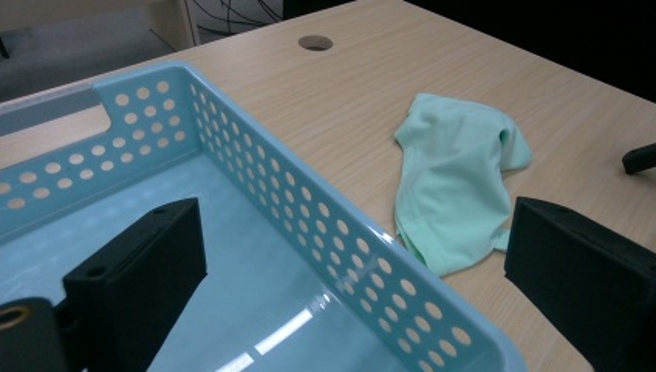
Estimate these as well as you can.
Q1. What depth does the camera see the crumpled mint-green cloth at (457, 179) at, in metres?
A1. 0.254 m.

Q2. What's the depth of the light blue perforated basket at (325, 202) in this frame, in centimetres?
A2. 18.4 cm.

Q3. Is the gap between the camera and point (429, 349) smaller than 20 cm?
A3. Yes.

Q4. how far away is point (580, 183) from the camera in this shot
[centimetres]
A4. 32.1 cm.

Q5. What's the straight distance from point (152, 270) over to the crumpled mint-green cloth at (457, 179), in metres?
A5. 0.230 m.

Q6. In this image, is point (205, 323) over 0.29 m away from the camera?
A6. No.

